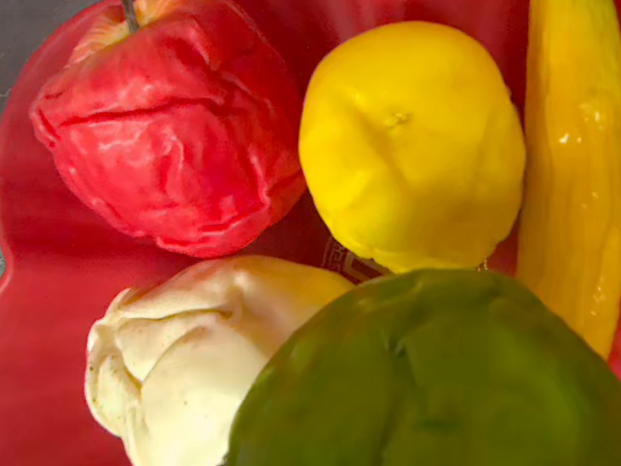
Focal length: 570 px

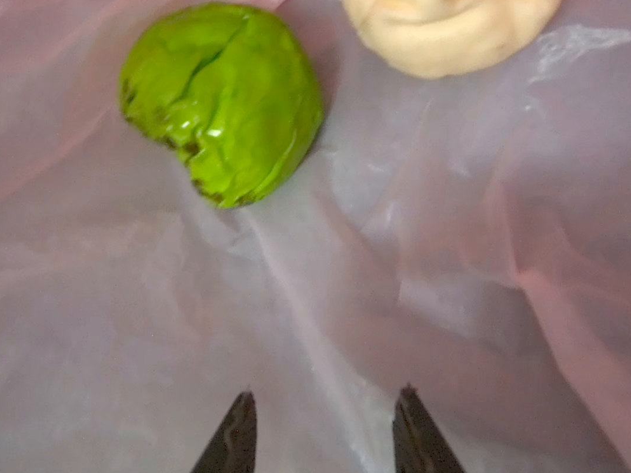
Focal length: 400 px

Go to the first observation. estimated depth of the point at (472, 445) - 7.5 centimeters.
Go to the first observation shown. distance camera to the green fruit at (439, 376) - 8.1 centimeters.
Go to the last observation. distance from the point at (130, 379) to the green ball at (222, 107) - 13.2 centimeters.
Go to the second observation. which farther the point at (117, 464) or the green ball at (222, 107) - The point at (117, 464).
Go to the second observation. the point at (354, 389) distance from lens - 14.3 centimeters.
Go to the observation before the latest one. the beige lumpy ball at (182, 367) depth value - 15.6 centimeters.
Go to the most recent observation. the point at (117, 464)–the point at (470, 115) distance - 20.1 centimeters.
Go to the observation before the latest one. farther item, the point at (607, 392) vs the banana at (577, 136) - The banana at (577, 136).
